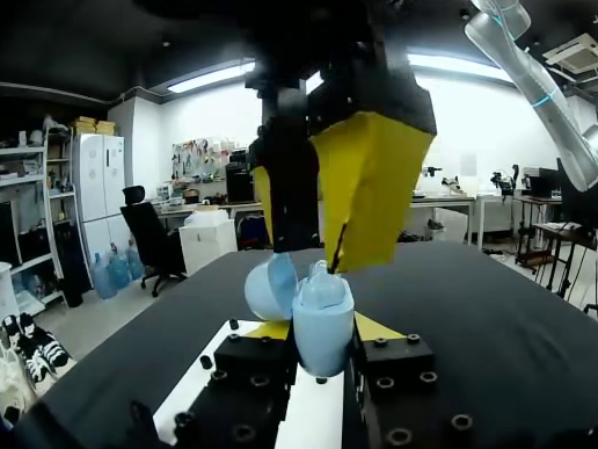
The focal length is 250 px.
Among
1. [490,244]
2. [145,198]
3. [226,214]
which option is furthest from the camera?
[145,198]

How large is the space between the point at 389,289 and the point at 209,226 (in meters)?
1.957

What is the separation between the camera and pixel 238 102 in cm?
311.4

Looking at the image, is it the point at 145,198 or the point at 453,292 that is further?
the point at 145,198

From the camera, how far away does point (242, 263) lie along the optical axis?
0.589 m

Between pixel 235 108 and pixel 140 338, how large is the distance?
344.7cm

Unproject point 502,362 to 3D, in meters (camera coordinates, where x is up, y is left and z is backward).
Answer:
(-0.145, -0.202, -0.155)

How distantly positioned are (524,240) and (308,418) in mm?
3497

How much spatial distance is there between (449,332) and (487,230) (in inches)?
143.79

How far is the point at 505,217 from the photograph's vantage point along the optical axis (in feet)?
8.950

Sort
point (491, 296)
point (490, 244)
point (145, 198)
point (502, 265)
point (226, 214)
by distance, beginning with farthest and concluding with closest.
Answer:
point (145, 198), point (490, 244), point (226, 214), point (502, 265), point (491, 296)

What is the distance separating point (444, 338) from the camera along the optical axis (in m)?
0.226

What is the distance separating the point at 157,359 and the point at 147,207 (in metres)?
2.081

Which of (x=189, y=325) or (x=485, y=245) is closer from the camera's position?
(x=189, y=325)

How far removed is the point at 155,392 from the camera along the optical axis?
0.173 m

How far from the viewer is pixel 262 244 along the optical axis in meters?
2.852

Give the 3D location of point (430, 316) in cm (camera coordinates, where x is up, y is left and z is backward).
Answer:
(-12.5, -17.3, -27.8)

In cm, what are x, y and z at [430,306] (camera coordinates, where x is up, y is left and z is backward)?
(-12.0, -18.6, -30.1)

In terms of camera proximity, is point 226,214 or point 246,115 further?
point 246,115

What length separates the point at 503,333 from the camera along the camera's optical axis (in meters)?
0.195

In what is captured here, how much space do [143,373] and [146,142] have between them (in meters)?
3.958

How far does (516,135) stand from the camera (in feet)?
7.904

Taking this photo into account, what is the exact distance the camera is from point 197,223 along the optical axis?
2189 millimetres
